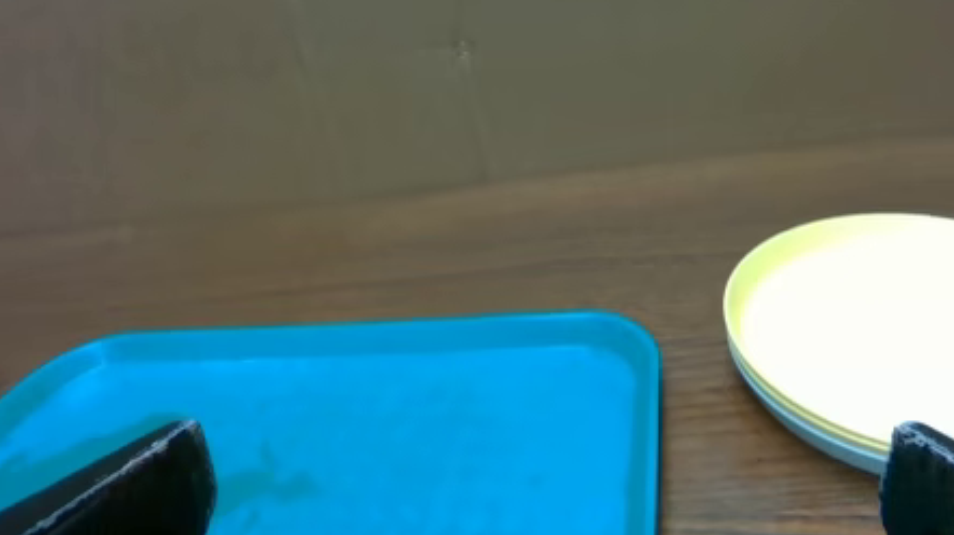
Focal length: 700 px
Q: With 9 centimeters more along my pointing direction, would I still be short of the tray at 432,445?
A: yes
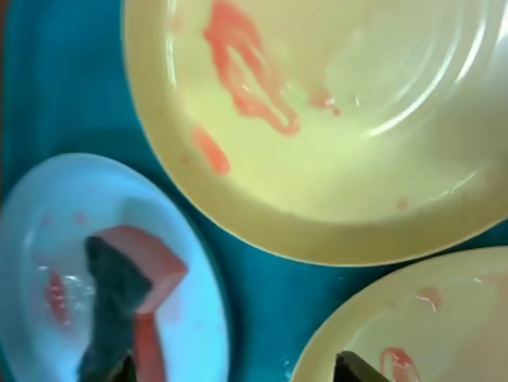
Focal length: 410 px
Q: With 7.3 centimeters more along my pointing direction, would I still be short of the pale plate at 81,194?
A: yes
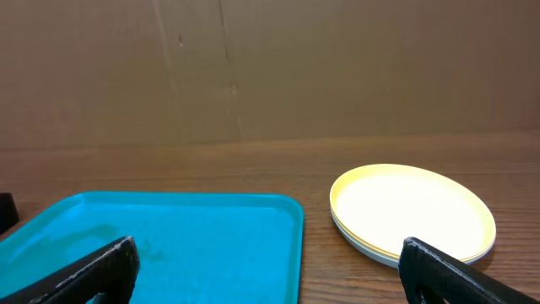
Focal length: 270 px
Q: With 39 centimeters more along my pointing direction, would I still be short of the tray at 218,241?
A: no
